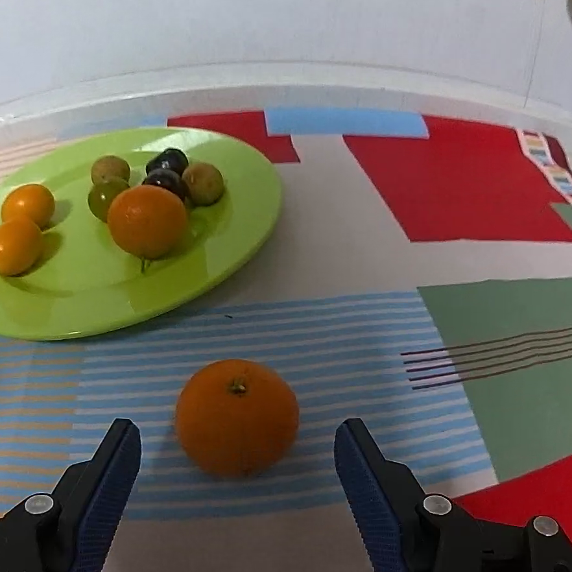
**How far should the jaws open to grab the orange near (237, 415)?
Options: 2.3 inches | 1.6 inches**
1.6 inches

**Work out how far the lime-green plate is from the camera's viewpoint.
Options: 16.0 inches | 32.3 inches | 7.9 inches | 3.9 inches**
7.9 inches

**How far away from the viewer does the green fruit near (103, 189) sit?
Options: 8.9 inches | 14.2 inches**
8.9 inches

